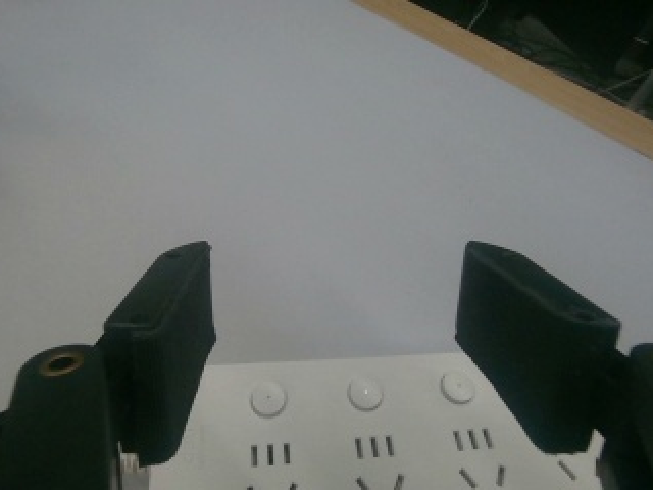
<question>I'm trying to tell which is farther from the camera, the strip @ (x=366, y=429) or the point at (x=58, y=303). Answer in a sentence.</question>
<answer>The point at (x=58, y=303) is deeper.</answer>
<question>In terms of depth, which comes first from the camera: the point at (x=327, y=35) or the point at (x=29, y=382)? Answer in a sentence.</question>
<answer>It's the point at (x=29, y=382).</answer>
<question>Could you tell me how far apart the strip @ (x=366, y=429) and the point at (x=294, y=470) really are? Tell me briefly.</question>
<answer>Roughly 33 millimeters in a straight line.</answer>
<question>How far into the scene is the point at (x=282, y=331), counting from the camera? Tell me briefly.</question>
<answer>Somewhere near 237 millimeters.</answer>
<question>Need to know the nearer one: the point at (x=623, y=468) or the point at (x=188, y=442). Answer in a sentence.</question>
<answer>The closer one is the point at (x=623, y=468).</answer>
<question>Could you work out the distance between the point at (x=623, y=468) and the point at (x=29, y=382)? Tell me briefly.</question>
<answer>Roughly 86 millimeters.</answer>
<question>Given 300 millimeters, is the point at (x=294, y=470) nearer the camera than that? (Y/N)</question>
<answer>Y.</answer>
